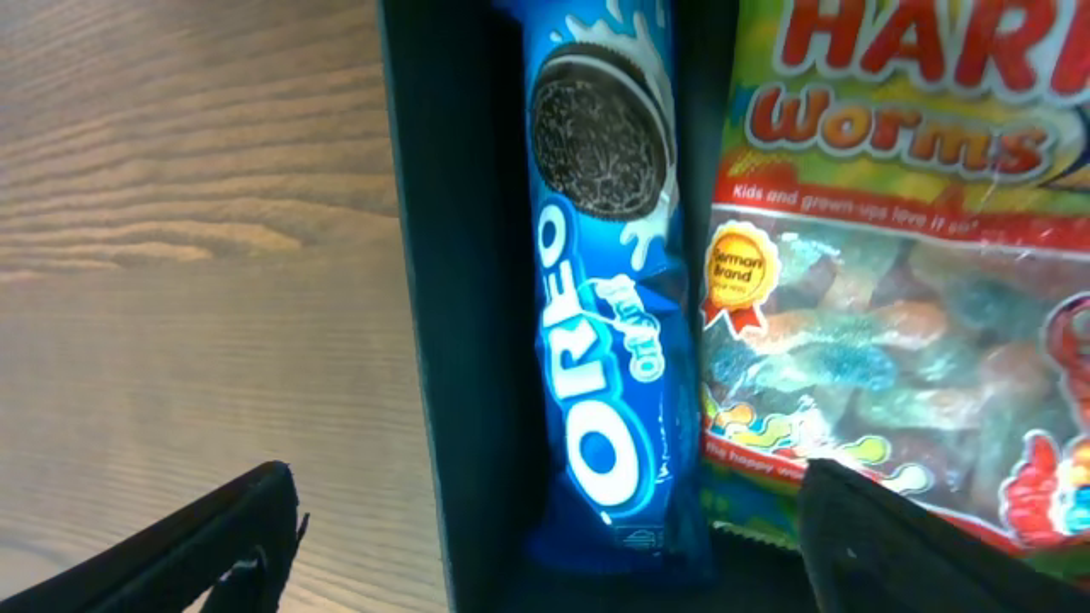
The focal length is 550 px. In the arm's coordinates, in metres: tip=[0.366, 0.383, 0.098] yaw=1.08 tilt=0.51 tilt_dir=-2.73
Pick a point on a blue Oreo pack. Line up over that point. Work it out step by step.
Blue Oreo pack: pixel (607, 307)
Where the gripper would land: (633, 406)
Offset right in the image ≈ -0.007 m
Offset up in the image ≈ 0.028 m
Image right, in the arm's axes = (cos(yaw), sin(yaw)) = (cos(1.08), sin(1.08)) = (0.471, 0.882)
Image up, in the arm's axes = (-sin(yaw), cos(yaw)) = (-0.882, 0.471)
Move = offset right × image right + offset up × image up = -0.007 × (0.471, 0.882) + 0.028 × (-0.882, 0.471) = (-0.028, 0.007) m
Target = tip + move = (0.366, 0.383) + (-0.028, 0.007) = (0.338, 0.390) m
Length of the move = √((-0.028)² + 0.007²) = 0.029 m
Lined up before the move (within 0.02 m)? 0.029 ≥ 0.02, so no
